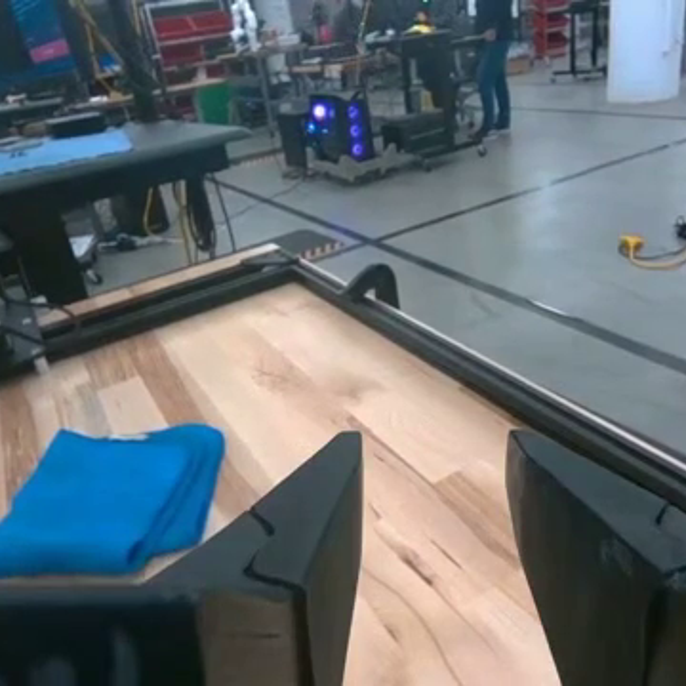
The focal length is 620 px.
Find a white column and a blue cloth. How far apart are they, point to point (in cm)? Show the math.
White column: pixel (643, 75), depth ≈ 562.3 cm
Blue cloth: pixel (113, 498), depth ≈ 43.9 cm
Offset in the image plane ≈ 369.5 cm
Depth offset = 562.3 - 43.9 = 518.4 cm
Straight-line distance = sqrt(offset in the image plane^2 + depth offset^2) = sqrt(369.5^2 + 518.4^2) = 636.6 cm
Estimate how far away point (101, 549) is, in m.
0.391
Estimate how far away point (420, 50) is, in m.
4.904
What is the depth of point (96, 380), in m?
0.637
